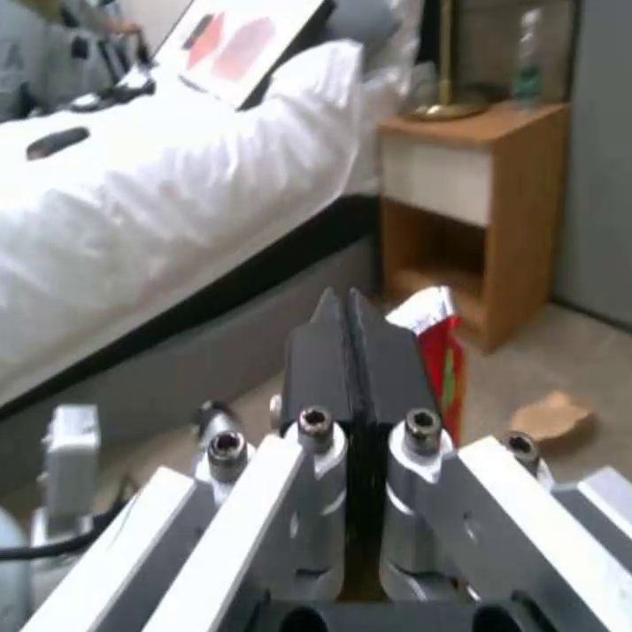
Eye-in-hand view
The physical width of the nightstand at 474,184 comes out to 49.8 cm.
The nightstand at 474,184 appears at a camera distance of 104.7 cm.
